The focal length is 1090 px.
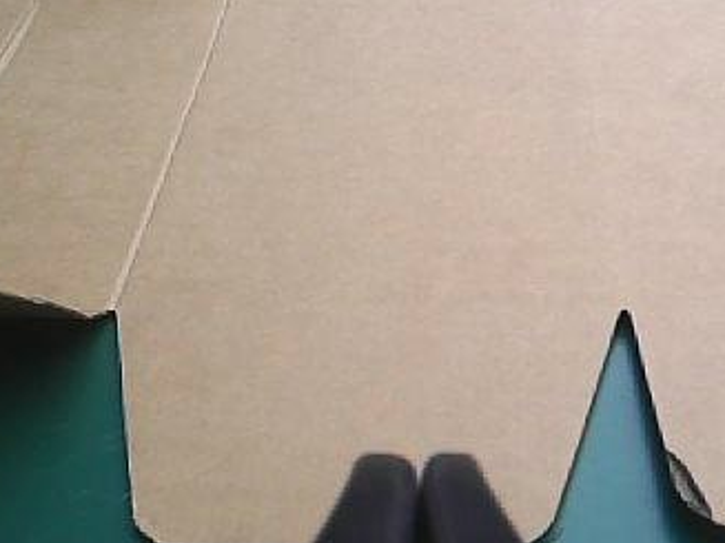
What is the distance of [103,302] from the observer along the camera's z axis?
381 mm

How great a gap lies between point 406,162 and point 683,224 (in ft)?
0.37

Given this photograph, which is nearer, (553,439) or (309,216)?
(553,439)

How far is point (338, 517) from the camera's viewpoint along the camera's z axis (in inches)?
4.00

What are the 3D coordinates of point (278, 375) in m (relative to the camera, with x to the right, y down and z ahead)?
(-0.027, 0.034, 0.355)

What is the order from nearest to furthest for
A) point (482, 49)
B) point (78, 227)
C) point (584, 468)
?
point (584, 468), point (78, 227), point (482, 49)

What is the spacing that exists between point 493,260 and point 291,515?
12.8 cm

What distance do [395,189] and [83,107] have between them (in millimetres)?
142

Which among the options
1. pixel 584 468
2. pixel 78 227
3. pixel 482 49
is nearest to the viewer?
pixel 584 468

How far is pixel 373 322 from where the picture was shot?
0.37m

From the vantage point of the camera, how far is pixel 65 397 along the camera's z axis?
1.158 feet

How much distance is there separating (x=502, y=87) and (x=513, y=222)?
0.307 feet

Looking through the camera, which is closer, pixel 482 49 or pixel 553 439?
pixel 553 439

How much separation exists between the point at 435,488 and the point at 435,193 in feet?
1.06

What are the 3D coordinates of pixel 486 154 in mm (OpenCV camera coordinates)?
(51, -48, 444)

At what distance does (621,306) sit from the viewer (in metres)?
0.37

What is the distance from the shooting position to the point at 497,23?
1.708ft

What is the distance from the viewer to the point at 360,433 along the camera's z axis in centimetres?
33.7

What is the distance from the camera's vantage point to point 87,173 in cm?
43.5

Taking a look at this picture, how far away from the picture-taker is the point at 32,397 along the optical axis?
0.35 metres

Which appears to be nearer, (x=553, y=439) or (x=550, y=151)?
(x=553, y=439)

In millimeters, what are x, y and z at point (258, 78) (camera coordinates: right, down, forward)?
(-46, -86, 488)

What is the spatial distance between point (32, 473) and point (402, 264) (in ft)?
0.47
